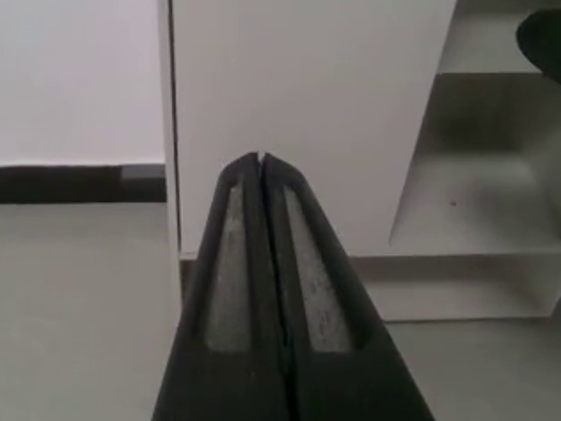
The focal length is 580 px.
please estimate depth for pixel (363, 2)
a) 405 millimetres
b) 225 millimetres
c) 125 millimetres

a

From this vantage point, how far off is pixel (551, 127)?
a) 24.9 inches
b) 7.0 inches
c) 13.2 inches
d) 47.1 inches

a

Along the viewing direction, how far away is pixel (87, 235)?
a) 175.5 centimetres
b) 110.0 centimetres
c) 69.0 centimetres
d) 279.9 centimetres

c

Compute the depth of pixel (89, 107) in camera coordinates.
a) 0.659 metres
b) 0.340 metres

a

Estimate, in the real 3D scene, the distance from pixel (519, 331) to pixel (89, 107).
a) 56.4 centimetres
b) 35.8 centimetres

a

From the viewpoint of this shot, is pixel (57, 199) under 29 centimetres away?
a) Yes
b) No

b

